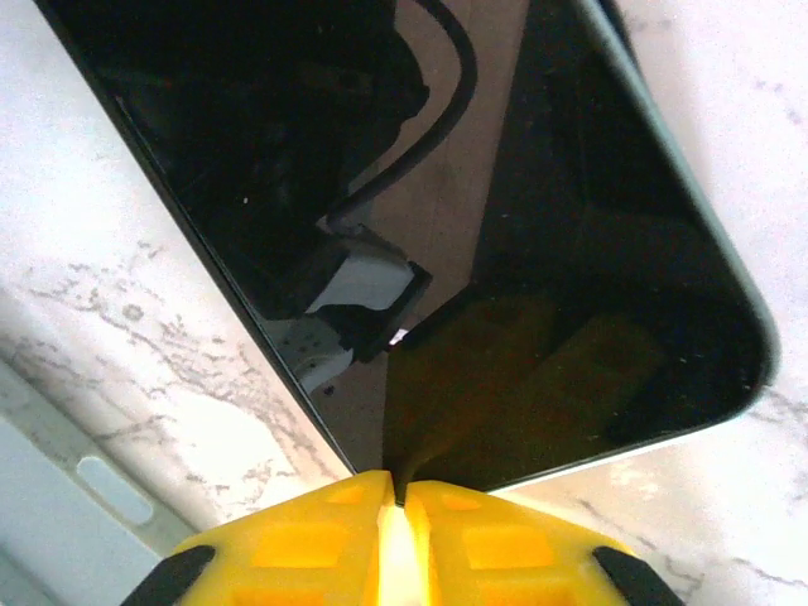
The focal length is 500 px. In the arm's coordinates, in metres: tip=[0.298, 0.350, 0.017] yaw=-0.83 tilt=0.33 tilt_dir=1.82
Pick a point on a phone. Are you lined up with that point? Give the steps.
Phone: pixel (511, 306)
Going straight down, the gripper lands at: (410, 492)
Error right in the picture ≈ 0.016 m
Error up in the picture ≈ 0.037 m
Picture right, in the arm's axes = (cos(yaw), sin(yaw)) = (cos(-0.83), sin(-0.83)) = (0.675, -0.738)
Picture up, in the arm's axes = (-sin(yaw), cos(yaw)) = (0.738, 0.675)
Move = error right * picture right + error up * picture up = 0.016 * (0.675, -0.738) + 0.037 * (0.738, 0.675) = (0.038, 0.013) m
Goal = tip + move = (0.298, 0.350) + (0.038, 0.013) = (0.336, 0.363) m
Length of the move = sqrt(0.038^2 + 0.013^2) = 0.040 m
Lined up (within 0.02 m)? 0.040 >= 0.02, so no
